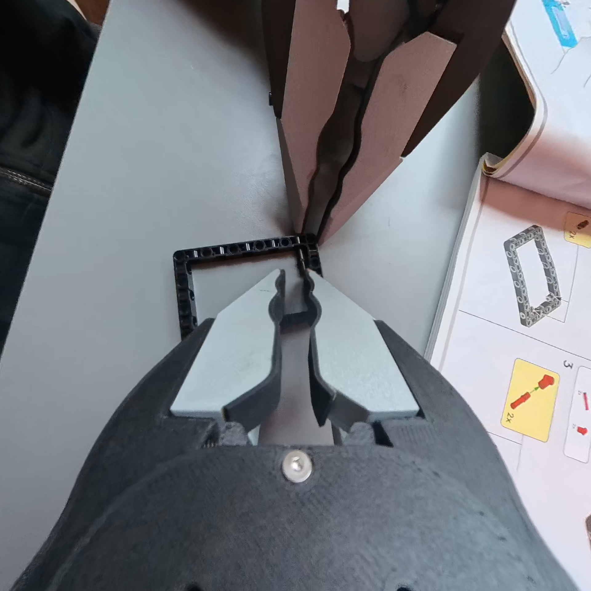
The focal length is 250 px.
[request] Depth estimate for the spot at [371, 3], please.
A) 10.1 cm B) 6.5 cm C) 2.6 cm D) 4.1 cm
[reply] A)
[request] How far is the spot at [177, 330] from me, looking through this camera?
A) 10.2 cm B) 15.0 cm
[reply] B)
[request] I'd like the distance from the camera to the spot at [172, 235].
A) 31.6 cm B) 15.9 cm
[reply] B)
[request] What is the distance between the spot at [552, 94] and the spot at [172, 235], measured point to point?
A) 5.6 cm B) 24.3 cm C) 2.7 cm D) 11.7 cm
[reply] B)
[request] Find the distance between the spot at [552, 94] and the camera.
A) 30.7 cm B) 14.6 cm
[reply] B)
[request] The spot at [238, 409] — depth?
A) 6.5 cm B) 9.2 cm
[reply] A)
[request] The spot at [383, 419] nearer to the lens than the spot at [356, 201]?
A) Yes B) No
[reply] A)
